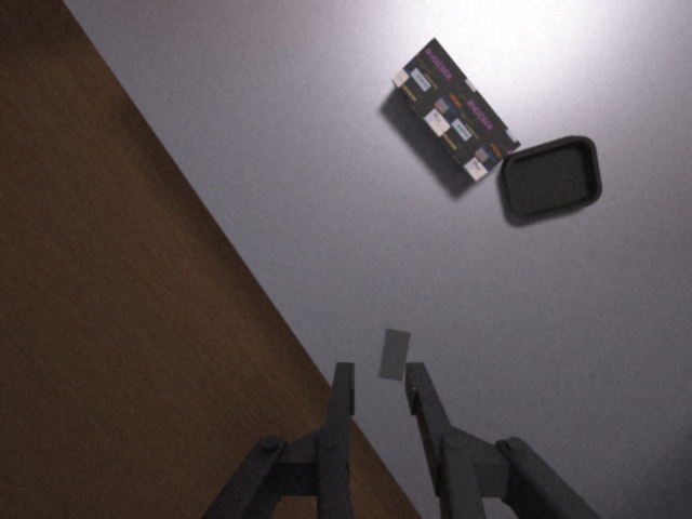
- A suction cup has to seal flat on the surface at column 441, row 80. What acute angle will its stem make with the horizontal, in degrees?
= 90
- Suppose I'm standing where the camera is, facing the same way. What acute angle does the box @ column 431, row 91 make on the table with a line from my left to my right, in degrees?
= 47
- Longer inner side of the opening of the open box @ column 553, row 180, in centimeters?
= 7.3
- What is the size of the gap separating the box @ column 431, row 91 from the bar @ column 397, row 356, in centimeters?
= 19.6
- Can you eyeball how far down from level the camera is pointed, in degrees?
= 69
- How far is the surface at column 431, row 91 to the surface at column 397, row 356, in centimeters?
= 30.5
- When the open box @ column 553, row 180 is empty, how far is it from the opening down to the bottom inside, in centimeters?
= 1.8
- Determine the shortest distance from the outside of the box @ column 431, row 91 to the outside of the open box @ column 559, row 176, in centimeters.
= 1.0
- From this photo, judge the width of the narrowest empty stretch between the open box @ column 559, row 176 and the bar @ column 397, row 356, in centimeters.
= 18.0
